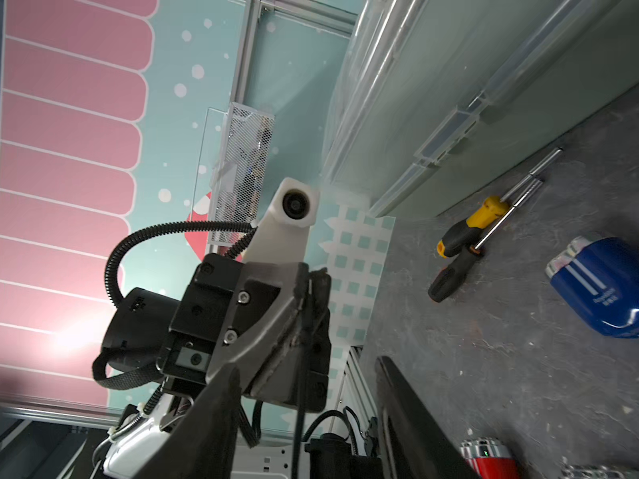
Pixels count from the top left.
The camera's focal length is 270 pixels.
Question: What's the camera depth reading for pixel [592, 361] in cm? Tell me briefly.
Answer: About 23.8 cm from the camera.

Question: What's the camera depth reading for pixel [340, 333] in cm? Tell me briefly.
Answer: About 76.5 cm from the camera.

Question: What's the camera depth reading for pixel [251, 109] in cm? Tell me briefly.
Answer: About 48.8 cm from the camera.

Question: What's the camera depth reading for pixel [41, 251] in cm? Tell me briefly.
Answer: About 62.6 cm from the camera.

Question: What's the camera depth reading for pixel [574, 192] in cm? Tell me briefly.
Answer: About 27.3 cm from the camera.

Question: What's the camera depth reading for pixel [249, 197] in cm? Tell me briefly.
Answer: About 52.1 cm from the camera.

